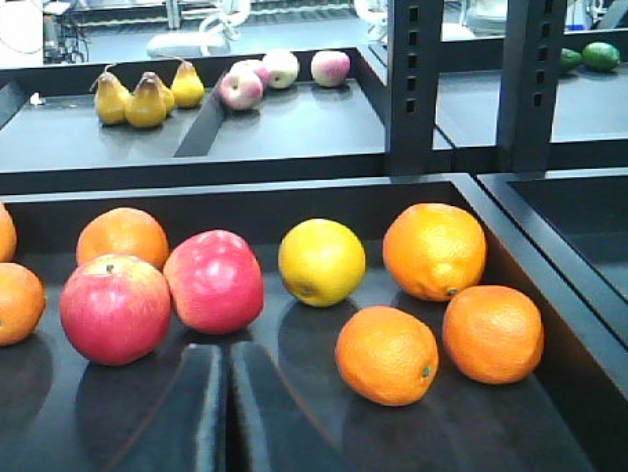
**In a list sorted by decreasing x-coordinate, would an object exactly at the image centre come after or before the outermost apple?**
before

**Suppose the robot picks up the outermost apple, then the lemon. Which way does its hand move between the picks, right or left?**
right

